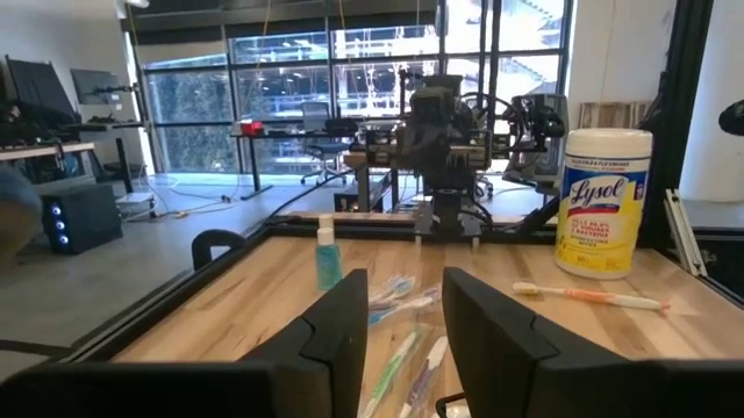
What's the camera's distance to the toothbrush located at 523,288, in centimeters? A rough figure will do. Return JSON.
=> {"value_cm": 52}
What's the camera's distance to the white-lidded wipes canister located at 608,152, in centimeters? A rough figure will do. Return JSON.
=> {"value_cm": 50}
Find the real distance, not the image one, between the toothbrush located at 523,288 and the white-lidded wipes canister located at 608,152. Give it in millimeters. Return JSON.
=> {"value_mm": 217}
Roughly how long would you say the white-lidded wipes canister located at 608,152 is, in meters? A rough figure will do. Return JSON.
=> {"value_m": 0.21}
